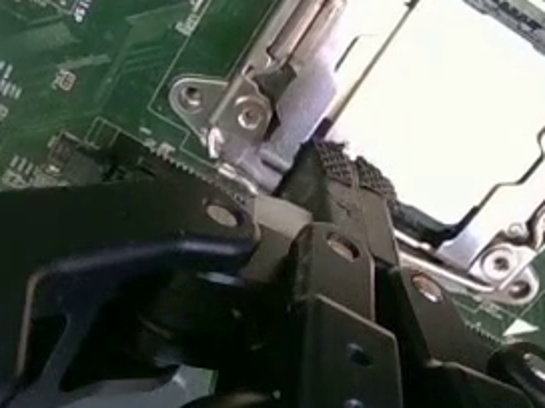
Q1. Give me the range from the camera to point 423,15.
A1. Looks like 160 mm.

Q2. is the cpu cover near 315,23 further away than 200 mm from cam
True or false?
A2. false

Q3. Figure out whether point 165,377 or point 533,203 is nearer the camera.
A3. Point 165,377 sits closer.

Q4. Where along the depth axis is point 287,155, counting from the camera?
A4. I'd say 175 mm.

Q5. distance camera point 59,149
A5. 182 mm from the camera.

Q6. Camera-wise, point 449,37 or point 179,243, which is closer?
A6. Pretty sure it's point 179,243.

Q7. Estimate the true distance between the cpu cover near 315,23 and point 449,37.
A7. Around 27 mm, point to point.

